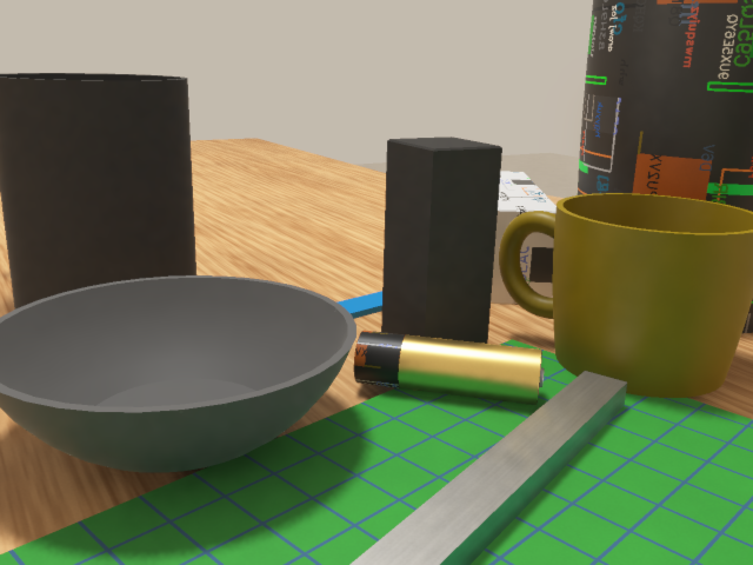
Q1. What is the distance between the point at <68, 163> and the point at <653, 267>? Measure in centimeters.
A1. 25 cm

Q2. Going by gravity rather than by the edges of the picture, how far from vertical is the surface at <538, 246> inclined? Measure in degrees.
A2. 0 deg

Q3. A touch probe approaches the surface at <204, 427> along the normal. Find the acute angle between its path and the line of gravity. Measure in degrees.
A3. 63 deg

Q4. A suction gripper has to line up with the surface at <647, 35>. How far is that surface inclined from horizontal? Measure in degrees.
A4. 90 deg

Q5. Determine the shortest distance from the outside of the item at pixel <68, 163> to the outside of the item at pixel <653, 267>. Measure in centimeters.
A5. 15 cm

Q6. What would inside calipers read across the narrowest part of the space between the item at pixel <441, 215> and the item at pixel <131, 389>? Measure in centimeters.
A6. 4 cm

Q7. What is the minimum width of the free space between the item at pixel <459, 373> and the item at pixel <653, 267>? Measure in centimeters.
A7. 2 cm

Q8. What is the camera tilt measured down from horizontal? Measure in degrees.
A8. 17 deg

